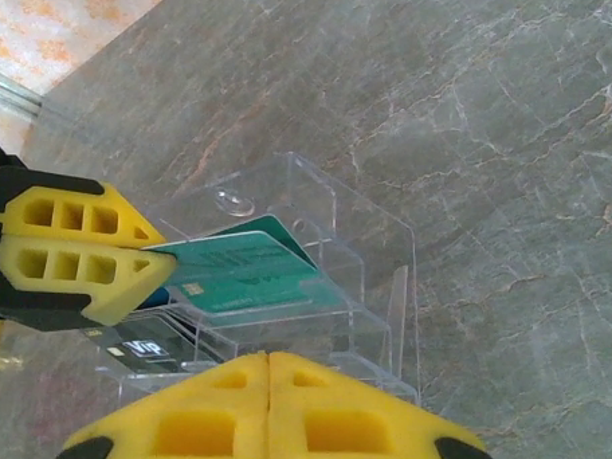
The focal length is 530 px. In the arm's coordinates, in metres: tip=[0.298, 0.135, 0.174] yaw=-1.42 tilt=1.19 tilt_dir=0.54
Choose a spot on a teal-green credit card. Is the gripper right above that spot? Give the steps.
Teal-green credit card: at (255, 269)
Spot straight below the gripper: (575, 453)
Offset right in the picture ≈ -0.086 m
Offset up in the picture ≈ 0.074 m
Picture right, in the arm's axes = (cos(yaw), sin(yaw)) = (cos(-1.42), sin(-1.42)) = (0.150, -0.989)
Picture up, in the arm's axes = (-sin(yaw), cos(yaw)) = (0.989, 0.150)
Move = offset right × picture right + offset up × picture up = -0.086 × (0.150, -0.989) + 0.074 × (0.989, 0.150) = (0.060, 0.096) m
Goal = tip + move = (0.298, 0.135) + (0.060, 0.096) = (0.358, 0.231) m
Distance to move = √(0.060² + 0.096²) = 0.113 m
Lined up (within 0.02 m)? 0.113 ≥ 0.02, so no
